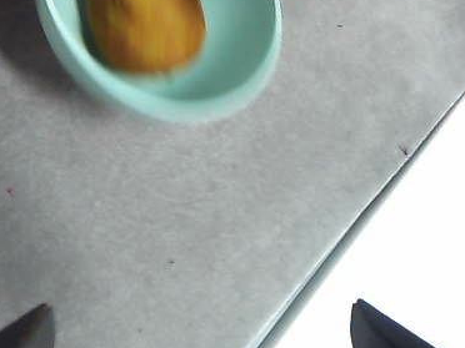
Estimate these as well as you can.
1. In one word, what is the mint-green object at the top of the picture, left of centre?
Bowl
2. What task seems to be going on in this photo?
A gripper seems to be picking up or placing an orange-brown item in a bowl.
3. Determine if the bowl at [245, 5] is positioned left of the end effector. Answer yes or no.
no
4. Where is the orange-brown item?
The orange-brown item is in the mint-green bowl.
